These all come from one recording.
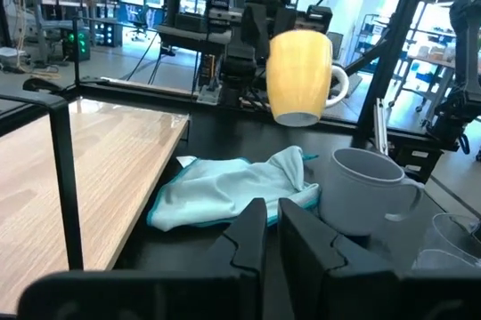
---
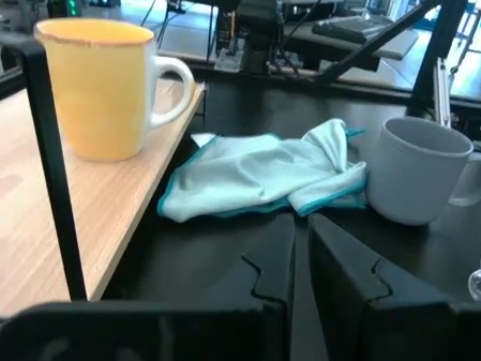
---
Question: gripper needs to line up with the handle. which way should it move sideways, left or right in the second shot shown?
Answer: left

